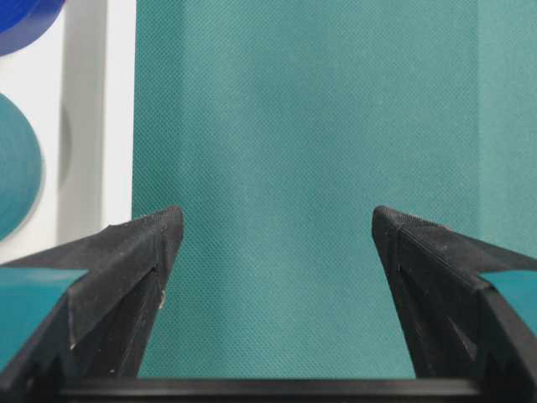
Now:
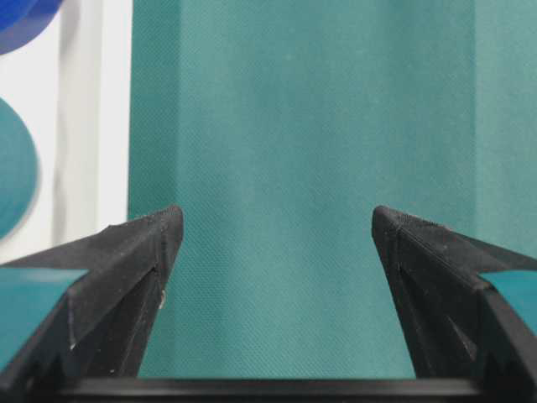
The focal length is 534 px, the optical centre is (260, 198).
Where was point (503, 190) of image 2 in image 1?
[507, 190]
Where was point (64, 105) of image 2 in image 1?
[67, 105]
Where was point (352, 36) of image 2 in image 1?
[356, 36]
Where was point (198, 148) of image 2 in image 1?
[201, 148]
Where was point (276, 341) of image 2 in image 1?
[279, 341]
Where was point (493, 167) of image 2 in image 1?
[497, 168]
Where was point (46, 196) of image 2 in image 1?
[49, 196]
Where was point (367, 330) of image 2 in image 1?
[370, 330]
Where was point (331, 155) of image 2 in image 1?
[334, 156]
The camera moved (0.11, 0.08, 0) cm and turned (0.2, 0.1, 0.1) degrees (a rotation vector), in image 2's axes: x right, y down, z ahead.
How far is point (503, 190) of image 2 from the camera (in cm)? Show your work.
Same point in image 1: (507, 190)
Lens distortion: small
Without the rotation = (507, 190) rotated by (-0.2, -0.1, -0.1) degrees = (506, 191)
Parallax in x = 506 - 503 = 3 px, too small to triangulate
Depth ~ 22.9 cm
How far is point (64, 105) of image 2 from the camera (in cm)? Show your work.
Same point in image 1: (67, 105)
Lens distortion: small
Without the rotation = (67, 105) rotated by (-0.2, -0.1, -0.1) degrees = (66, 107)
Parallax in x = 66 - 64 = 2 px, too small to triangulate
Depth ~ 23.0 cm
